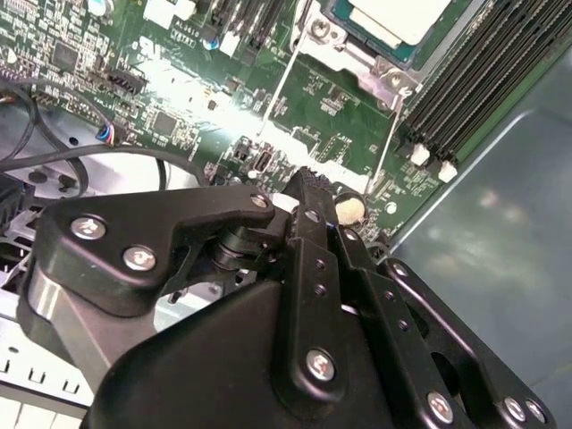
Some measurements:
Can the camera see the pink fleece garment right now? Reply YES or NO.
NO.
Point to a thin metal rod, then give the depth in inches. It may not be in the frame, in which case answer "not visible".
(278, 89), 8 inches
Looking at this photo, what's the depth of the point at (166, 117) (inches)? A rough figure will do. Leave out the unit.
8
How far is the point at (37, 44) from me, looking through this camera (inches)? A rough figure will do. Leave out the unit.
7
